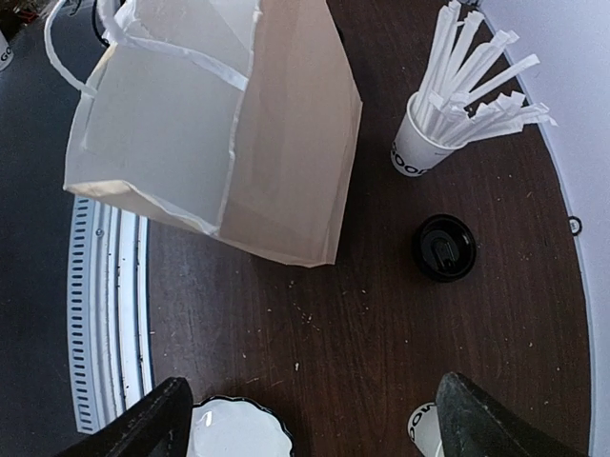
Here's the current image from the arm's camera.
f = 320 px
### Measure the surface at x=388, y=248 to the surface at x=60, y=98, straight line. Measure in centimetres. Tell me briefly.
Close to 61.4 cm.

### Next, the distance between the surface at x=390, y=247 and the surface at x=303, y=371. Measure in centimetres. Tell me briefly.
About 19.4 cm.

### i need the depth for the surface at x=303, y=371
Measure in centimetres. Tell me briefly.
Estimated at 36.3 cm.

### How much distance separates the camera from the surface at x=390, y=247 (centimetres)? Answer in a sentence.
That's 41.8 cm.

### How much is the distance from the surface at x=122, y=344 to the surface at x=480, y=313 (centimetres)? Answer in a sentence.
My estimate is 48.5 cm.

### Depth order question: does the surface at x=480, y=313 come after the surface at x=495, y=186 going away from the camera?
no

### Which is closer: the surface at x=122, y=344, the surface at x=60, y=98? Tell me briefly.
Closer: the surface at x=122, y=344

